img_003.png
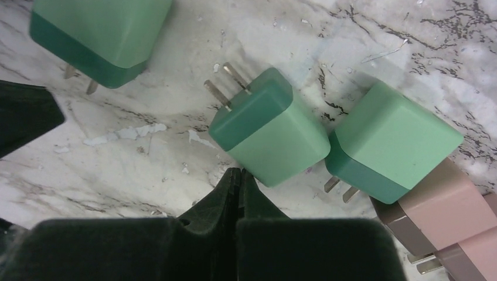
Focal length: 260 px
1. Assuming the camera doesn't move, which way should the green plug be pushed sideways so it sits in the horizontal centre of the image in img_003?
left
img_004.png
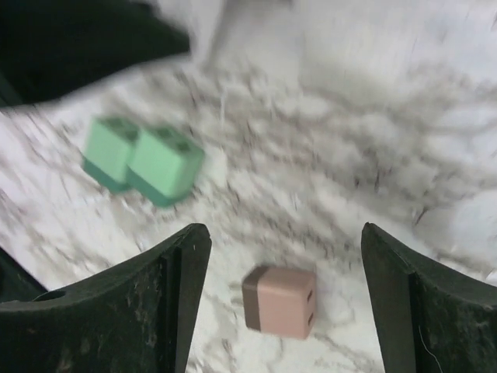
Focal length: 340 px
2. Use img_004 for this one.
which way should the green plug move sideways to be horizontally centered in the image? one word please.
right
